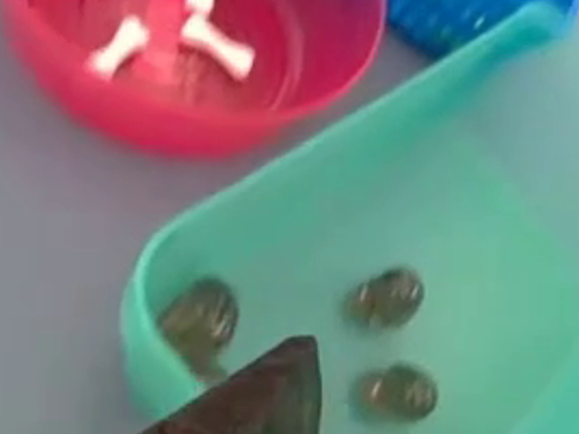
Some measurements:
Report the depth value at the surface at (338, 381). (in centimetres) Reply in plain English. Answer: The depth of the surface at (338, 381) is 22.3 centimetres.
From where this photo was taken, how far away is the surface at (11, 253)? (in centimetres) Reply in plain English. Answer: The surface at (11, 253) sits 20.3 centimetres from the camera.
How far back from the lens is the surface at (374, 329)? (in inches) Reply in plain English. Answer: The camera is separated from the surface at (374, 329) by 9.3 inches.
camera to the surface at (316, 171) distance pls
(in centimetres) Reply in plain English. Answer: In camera coordinates, the surface at (316, 171) has a depth of 21.1 centimetres.
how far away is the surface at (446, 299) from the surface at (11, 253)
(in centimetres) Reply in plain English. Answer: The straight-line distance between the surface at (11, 253) and the surface at (446, 299) is 14.1 centimetres.
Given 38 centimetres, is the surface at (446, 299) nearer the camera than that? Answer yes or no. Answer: yes
